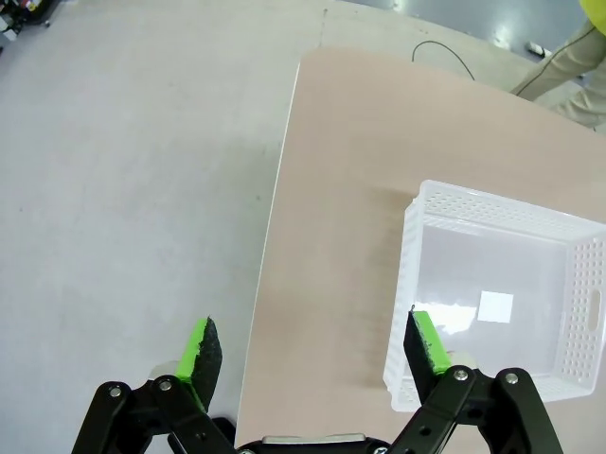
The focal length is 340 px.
Question: Need the farther of the point at column 224, row 53 and the point at column 267, row 360 from the camera.
Answer: point at column 224, row 53

Question: Range to the point at column 312, row 378? [cm] Number only.
Answer: 34.3

Question: What is the Euclidean distance between the point at column 509, row 44 and the point at column 129, row 18? [cm] Number only.
Answer: 207.1

Question: In this image, which is closer: the point at column 475, row 249 or the point at column 129, row 18?
Answer: point at column 475, row 249

Question: Depth of the point at column 509, row 44 from the viewer? [cm] Number only.
Answer: 147.9

Question: camera to the point at column 304, row 331 distance pls
[cm] Number only.
Answer: 35.0

Question: So how far is the point at column 267, row 360 from the point at column 312, row 378? [cm] Number only.
Answer: 5.2

